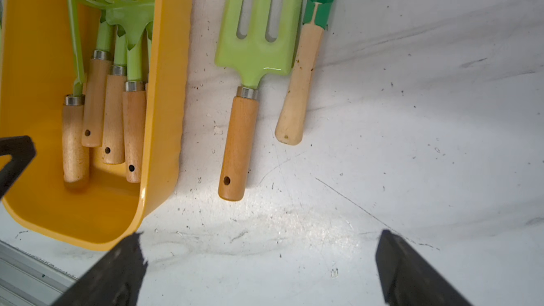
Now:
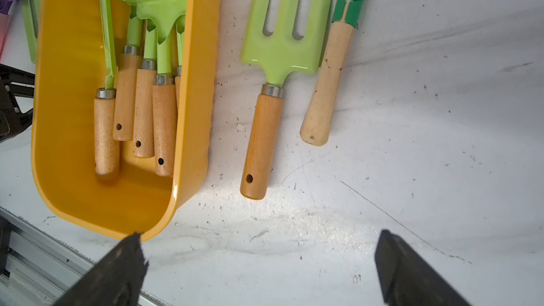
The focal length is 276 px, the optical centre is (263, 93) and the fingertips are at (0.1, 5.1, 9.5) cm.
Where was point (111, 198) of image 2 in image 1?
[80, 206]
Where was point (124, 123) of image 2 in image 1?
[93, 130]
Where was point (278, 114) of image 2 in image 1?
[254, 116]
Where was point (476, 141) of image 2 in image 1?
[440, 133]
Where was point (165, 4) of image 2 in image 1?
[135, 10]
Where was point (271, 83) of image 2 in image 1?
[246, 85]
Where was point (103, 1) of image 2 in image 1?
[70, 6]
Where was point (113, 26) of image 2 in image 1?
[81, 32]
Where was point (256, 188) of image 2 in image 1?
[234, 190]
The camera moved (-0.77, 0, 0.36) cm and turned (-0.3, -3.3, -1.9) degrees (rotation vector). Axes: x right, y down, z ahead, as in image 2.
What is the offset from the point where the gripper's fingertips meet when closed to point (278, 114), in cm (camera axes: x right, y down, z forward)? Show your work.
Same point in image 1: (254, 116)
Lens distortion: small
Without the rotation = (254, 116) rotated by (0.3, 3.3, 1.9) degrees = (269, 114)
Disparity in x = 269 - 278 = -9 px, too small to triangulate
Depth ≈ 22.6 cm
Right of the camera = (x - centre x) × depth / focal length = (278 - 263) × 22.6 / 276 = 1.2 cm
Down from the camera = (y - centre y) × depth / focal length = (114 - 93) × 22.6 / 276 = 1.7 cm
From the fingertips = (right, down, depth) - fingertips = (1.2, 1.7, 22.6) - (0.1, 5.1, 9.5) = (1.1, -3.4, 13.1) cm
Between the fingers? no
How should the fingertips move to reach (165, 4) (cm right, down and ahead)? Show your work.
Same point in image 1: (135, 10)
Lens distortion: small
Without the rotation = (135, 10) rotated by (0.3, 3.3, 1.9) degrees = (156, 7)
Disparity in x = 156 - 165 = -9 px, too small to triangulate
Depth ≈ 25.7 cm
Right of the camera ≈ -9.1 cm
Down from the camera ≈ -7.7 cm
From the fingertips = (right, down, depth) - fingertips = (-9.1, -7.7, 25.7) - (0.1, 5.1, 9.5) = (-9.2, -12.8, 16.2) cm
Between the fingers? no
